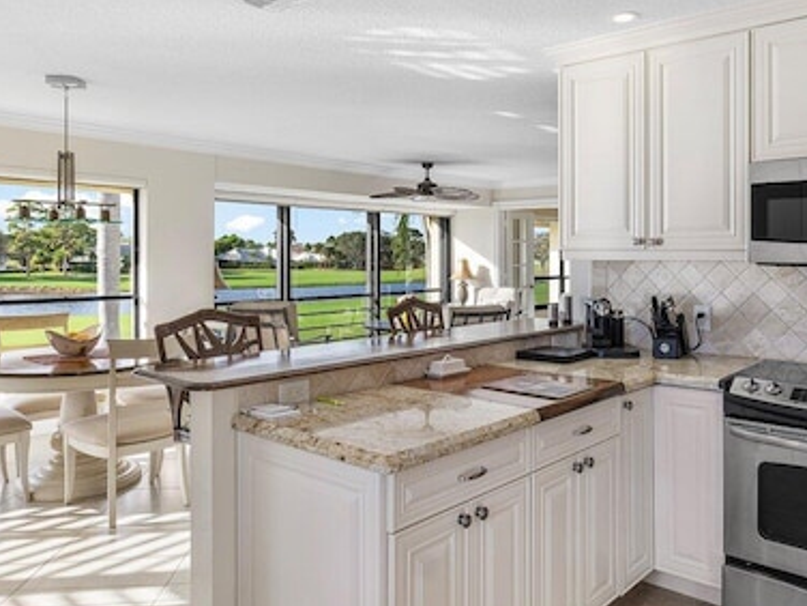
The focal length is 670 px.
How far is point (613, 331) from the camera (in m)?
3.432
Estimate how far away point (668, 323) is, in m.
3.273
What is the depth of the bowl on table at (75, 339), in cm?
402.0
